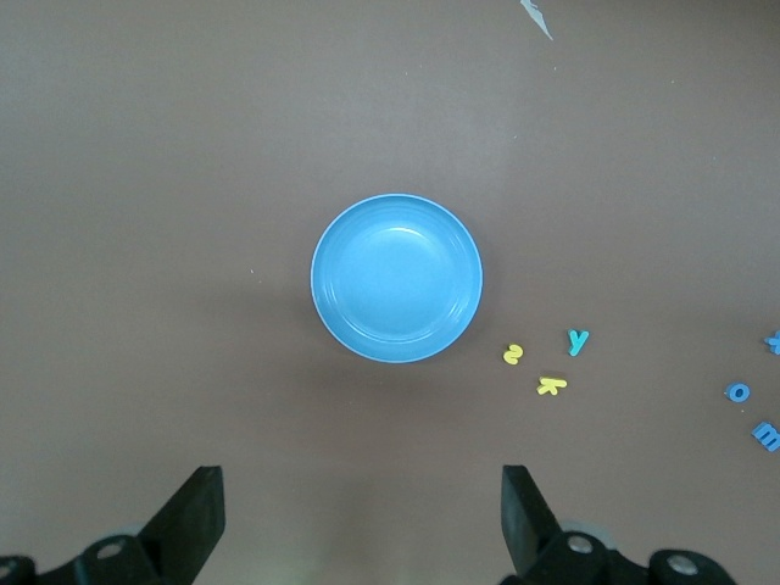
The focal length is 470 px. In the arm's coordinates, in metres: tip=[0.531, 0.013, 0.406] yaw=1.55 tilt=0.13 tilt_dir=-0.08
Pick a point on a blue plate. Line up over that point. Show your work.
Blue plate: at (396, 267)
Spot straight below the gripper: (387, 274)
Error right in the picture ≈ 0.011 m
Error up in the picture ≈ 0.008 m
Picture right, in the arm's axes = (cos(yaw), sin(yaw)) = (cos(1.55), sin(1.55)) = (0.021, 1.000)
Picture up, in the arm's axes = (-sin(yaw), cos(yaw)) = (-1.000, 0.021)
Move = error right × picture right + error up × picture up = 0.011 × (0.021, 1.000) + 0.008 × (-1.000, 0.021) = (-0.008, 0.011) m
Target = tip + move = (0.531, 0.013) + (-0.008, 0.011) = (0.523, 0.024) m
Length of the move = √((-0.008)² + 0.011²) = 0.014 m
Already lined up (within 0.02 m)? 0.014 < 0.02, so yes
